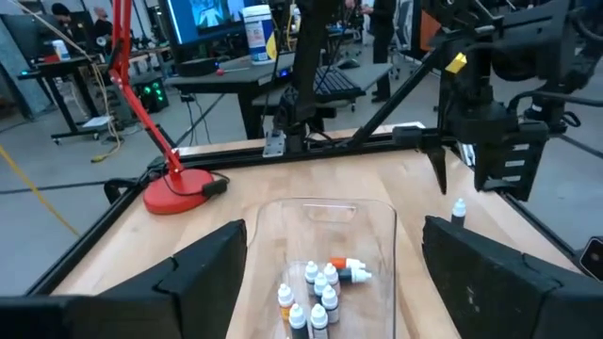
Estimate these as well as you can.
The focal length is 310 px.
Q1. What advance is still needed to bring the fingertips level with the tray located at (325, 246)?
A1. I'd say 0.301 m.

